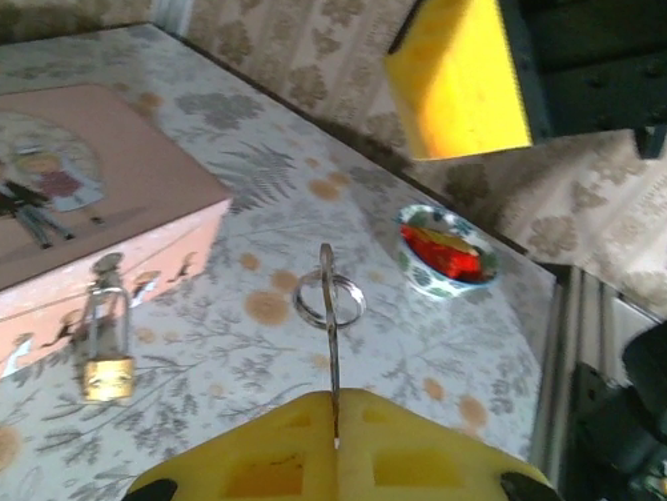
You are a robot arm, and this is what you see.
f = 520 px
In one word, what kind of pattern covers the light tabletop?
Floral

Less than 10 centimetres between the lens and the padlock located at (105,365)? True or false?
False.

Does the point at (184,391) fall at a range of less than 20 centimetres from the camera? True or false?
False.

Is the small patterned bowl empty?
No, it has red items inside.

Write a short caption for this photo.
Gripper near a box with a padlock

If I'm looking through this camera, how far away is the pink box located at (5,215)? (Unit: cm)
30.8 centimetres.

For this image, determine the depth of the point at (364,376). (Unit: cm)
44.2 centimetres.

